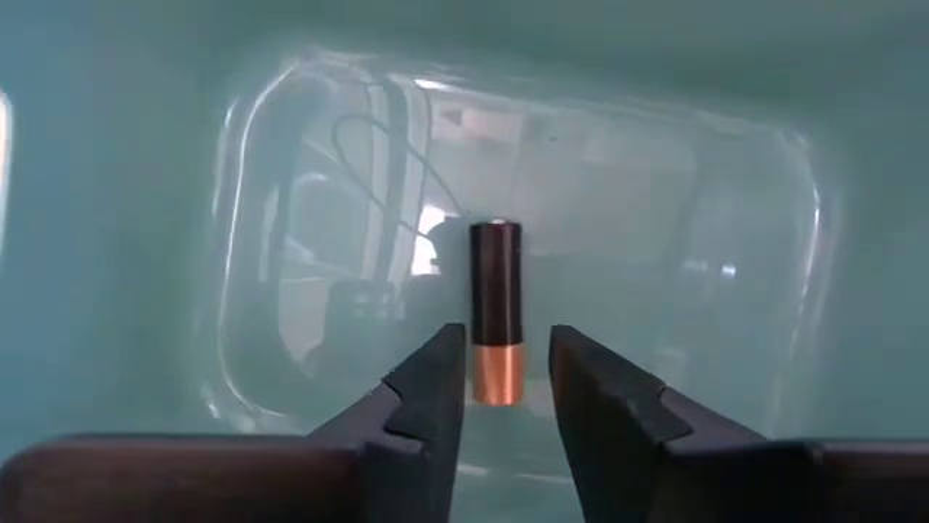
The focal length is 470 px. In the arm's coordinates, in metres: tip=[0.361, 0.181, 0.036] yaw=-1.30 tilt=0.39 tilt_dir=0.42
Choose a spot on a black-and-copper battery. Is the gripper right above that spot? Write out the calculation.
Black-and-copper battery: pixel (495, 297)
Spot straight below the gripper: (511, 343)
Gap right in the picture ~ -0.004 m
Gap up in the picture ~ 0.012 m
Picture right, in the arm's axes = (cos(yaw), sin(yaw)) = (cos(-1.30), sin(-1.30)) = (0.267, -0.964)
Picture up, in the arm's axes = (-sin(yaw), cos(yaw)) = (0.964, 0.267)
Move = gap right * picture right + gap up * picture up = -0.004 * (0.267, -0.964) + 0.012 * (0.964, 0.267) = (0.011, 0.007) m
Goal = tip + move = (0.361, 0.181) + (0.011, 0.007) = (0.372, 0.188) m
Length of the move = sqrt(0.011**2 + 0.007**2) = 0.013 m
Lined up (within 0.02 m)? 0.013 < 0.02, so yes
